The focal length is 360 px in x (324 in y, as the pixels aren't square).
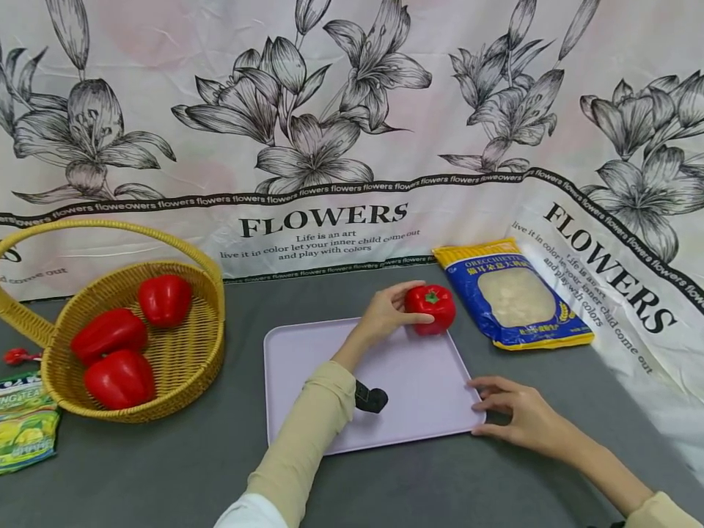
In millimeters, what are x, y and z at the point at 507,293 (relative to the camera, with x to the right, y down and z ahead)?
(284, 60, 661)

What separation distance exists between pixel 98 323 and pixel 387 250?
1.661ft

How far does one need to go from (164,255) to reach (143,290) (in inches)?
2.91

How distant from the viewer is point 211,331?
0.567 metres

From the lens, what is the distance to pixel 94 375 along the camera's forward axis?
0.447 metres

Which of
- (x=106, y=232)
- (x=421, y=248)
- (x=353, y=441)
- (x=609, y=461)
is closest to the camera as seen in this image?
(x=609, y=461)

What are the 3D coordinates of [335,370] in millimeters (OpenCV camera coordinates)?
(-19, 138, 414)

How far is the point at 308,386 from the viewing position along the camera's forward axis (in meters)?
0.396

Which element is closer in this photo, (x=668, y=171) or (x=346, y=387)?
(x=346, y=387)

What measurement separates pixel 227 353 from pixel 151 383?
113 mm

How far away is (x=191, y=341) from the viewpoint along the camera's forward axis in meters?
0.559

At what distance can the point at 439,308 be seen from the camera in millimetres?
550

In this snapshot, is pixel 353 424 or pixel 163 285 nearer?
pixel 353 424

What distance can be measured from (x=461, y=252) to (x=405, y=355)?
27.2 centimetres

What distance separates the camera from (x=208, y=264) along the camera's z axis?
42.4cm

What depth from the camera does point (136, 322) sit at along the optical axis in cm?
50.5

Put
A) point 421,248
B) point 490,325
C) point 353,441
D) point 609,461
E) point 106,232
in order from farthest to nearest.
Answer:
point 421,248 → point 490,325 → point 106,232 → point 353,441 → point 609,461

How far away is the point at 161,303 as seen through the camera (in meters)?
0.539

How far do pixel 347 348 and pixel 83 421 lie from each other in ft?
1.241

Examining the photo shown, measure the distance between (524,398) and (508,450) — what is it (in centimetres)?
9.2

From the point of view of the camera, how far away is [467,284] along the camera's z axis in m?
0.667

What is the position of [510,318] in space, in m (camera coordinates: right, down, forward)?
(0.274, 0.104, 0.627)

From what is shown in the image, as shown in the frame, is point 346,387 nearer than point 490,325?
Yes
